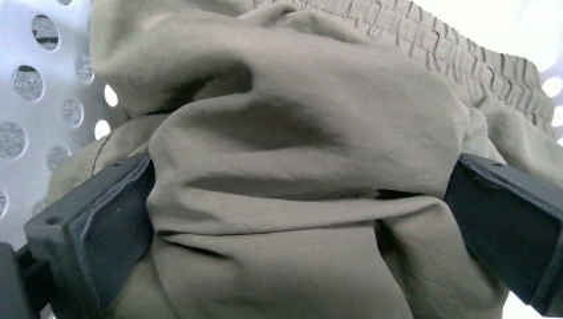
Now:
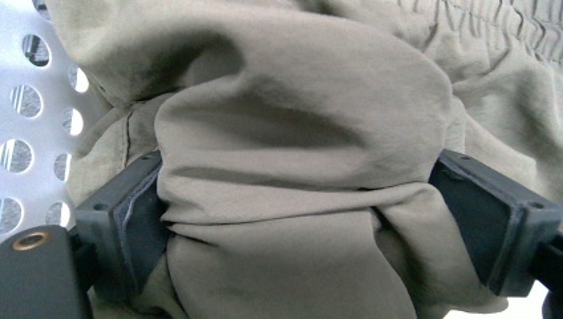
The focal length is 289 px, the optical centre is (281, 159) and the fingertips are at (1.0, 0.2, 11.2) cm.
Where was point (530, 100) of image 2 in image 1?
[504, 138]
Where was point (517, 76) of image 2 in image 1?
[493, 117]
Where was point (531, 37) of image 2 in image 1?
[501, 90]
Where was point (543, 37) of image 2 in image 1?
[511, 91]
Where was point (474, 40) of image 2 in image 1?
[458, 86]
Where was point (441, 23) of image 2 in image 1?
[432, 69]
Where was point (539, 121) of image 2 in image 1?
[514, 157]
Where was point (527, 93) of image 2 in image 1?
[502, 132]
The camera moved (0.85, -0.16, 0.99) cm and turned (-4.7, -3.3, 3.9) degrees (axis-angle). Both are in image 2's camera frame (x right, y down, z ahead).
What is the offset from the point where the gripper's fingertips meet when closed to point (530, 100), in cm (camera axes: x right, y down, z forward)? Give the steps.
Match in image 1: (504, 138)
Lens distortion: small
Corrected for the turn = (504, 138) rotated by (4.7, 3.3, -3.9) degrees = (532, 96)
Shift in y = 96 − 100 = -4 px, too small to triangulate
Depth ≈ 11.9 cm
Right of the camera ≈ 10.4 cm
Down from the camera ≈ -2.5 cm
Offset = (right, down, depth) − fingertips = (10.4, -2.5, 11.9) − (1.0, 0.2, 11.2) = (9.4, -2.7, 0.7) cm
If I closed now, would that point be between the fingertips? no
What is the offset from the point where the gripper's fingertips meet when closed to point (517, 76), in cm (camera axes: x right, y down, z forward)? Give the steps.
Match in image 1: (493, 117)
Lens distortion: small
Corrected for the turn = (493, 117) rotated by (4.7, 3.3, -3.9) degrees = (520, 74)
Shift in x = 520 − 517 = 3 px, too small to triangulate
Depth ≈ 12.1 cm
Right of the camera = (x − centre x) × depth ÷ focal length = (517 − 281) × 12.1 ÷ 289 = 9.9 cm
Down from the camera = (y − centre y) × depth ÷ focal length = (76 − 159) × 12.1 ÷ 289 = -3.5 cm
Offset = (right, down, depth) − fingertips = (9.9, -3.5, 12.1) − (1.0, 0.2, 11.2) = (8.9, -3.7, 0.9) cm
If I closed now, would that point be between the fingertips? no
